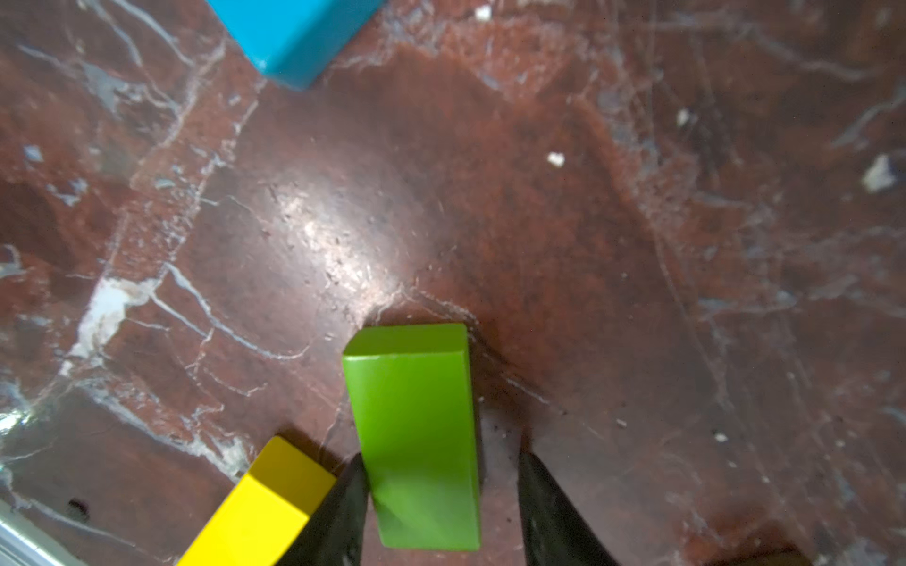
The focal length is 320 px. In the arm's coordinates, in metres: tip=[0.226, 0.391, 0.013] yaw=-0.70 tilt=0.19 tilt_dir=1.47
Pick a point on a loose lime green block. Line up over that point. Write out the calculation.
Loose lime green block: pixel (414, 431)
Where the gripper would land: (444, 465)
Error right in the picture ≈ -0.006 m
Error up in the picture ≈ 0.021 m
Picture right, in the arm's axes = (cos(yaw), sin(yaw)) = (cos(-0.70), sin(-0.70)) = (0.765, -0.644)
Picture up, in the arm's axes = (-sin(yaw), cos(yaw)) = (0.644, 0.765)
Move = error right × picture right + error up × picture up = -0.006 × (0.765, -0.644) + 0.021 × (0.644, 0.765) = (0.009, 0.020) m
Goal = tip + move = (0.226, 0.391) + (0.009, 0.020) = (0.235, 0.411) m
Distance to move = √(0.009² + 0.020²) = 0.022 m
Lined up before the move (within 0.02 m)? 0.022 ≥ 0.02, so no
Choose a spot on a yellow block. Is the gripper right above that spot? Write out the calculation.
Yellow block: pixel (264, 504)
Where the gripper would land: (444, 465)
Error right in the picture ≈ -0.051 m
Error up in the picture ≈ -0.009 m
Picture right, in the arm's axes = (cos(yaw), sin(yaw)) = (cos(-0.70), sin(-0.70)) = (0.765, -0.644)
Picture up, in the arm's axes = (-sin(yaw), cos(yaw)) = (0.644, 0.765)
Move = error right × picture right + error up × picture up = -0.051 × (0.765, -0.644) + (-0.009) × (0.644, 0.765) = (-0.045, 0.026) m
Goal = tip + move = (0.226, 0.391) + (-0.045, 0.026) = (0.181, 0.417) m
Distance to move = √((-0.045)² + 0.026²) = 0.052 m
Lined up (within 0.02 m)? 0.052 ≥ 0.02, so no
